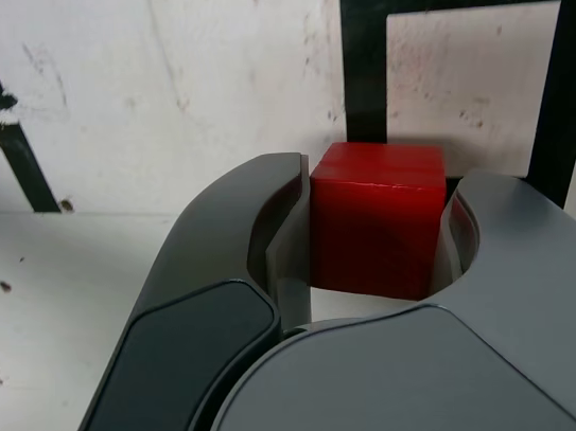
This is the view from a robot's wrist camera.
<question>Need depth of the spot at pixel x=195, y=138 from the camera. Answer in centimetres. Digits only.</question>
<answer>20.2</answer>
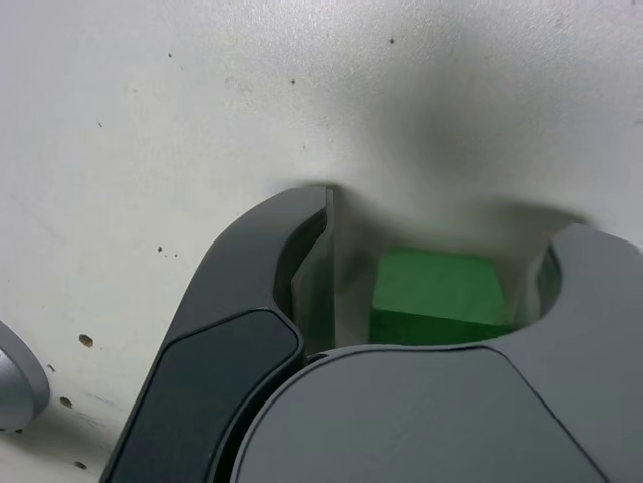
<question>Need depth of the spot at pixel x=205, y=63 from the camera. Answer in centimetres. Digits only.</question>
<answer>12.8</answer>
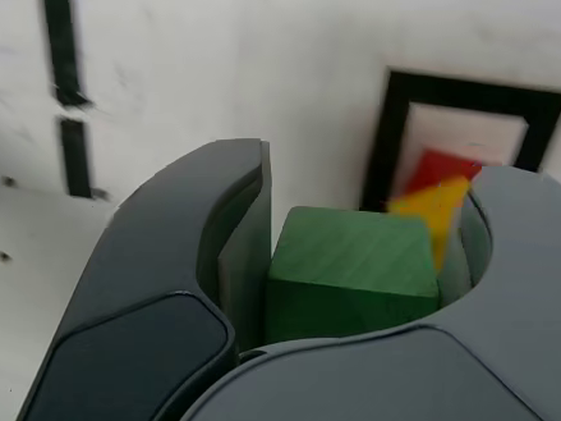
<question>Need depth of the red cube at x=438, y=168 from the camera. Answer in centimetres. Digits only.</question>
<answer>28.8</answer>
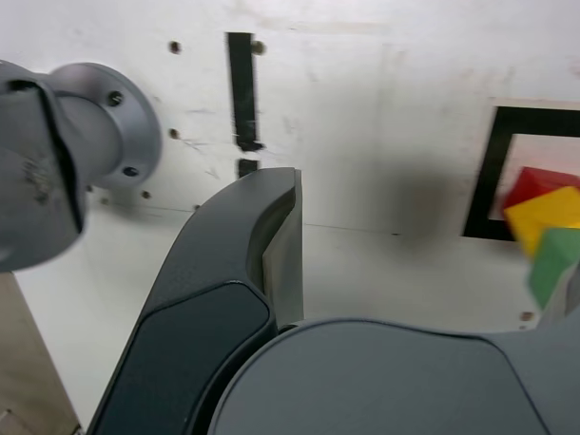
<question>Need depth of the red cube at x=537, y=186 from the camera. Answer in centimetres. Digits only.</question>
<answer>24.7</answer>
